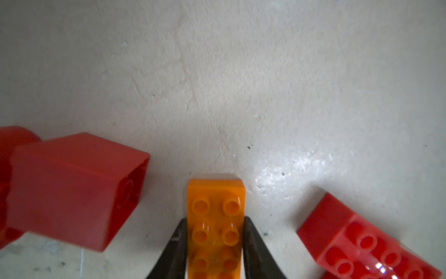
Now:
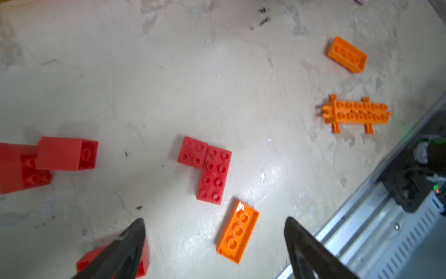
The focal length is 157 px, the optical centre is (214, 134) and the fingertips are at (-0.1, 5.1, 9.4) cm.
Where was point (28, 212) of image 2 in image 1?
[22, 244]
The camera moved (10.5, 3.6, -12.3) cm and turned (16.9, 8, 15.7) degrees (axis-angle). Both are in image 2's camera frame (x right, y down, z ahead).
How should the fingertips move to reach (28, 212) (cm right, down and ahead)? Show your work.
Match in image 1: (22, 244)
Lens distortion: small
Without the rotation = (22, 244) rotated by (-16.9, -8, -15.7) degrees = (-91, 493)
Parallax in y = 493 - 212 = 281 px
Pixels from centre = 493 - 134 = 359 px
Depth = (focal length × move down - pixels from centre × move ahead) / parallax = (157 × 3.6 - 359 × (-12.3)) / 281 = (565.2 - (-4415.7)) / 281 = 4980.9 / 281 = 17.7 cm
Right of the camera ≈ -21.1 cm
Down from the camera ≈ 8.4 cm
Offset = (right, down, depth) - fingertips = (-21.1, 8.4, 17.7) - (-0.1, 5.1, 9.4) = (-21.0, 3.3, 8.3) cm
Between the fingers? no
